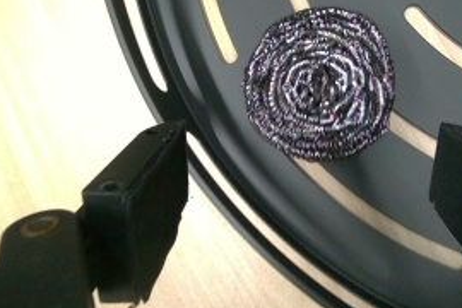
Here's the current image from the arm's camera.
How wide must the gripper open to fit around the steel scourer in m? approximately 0.054 m
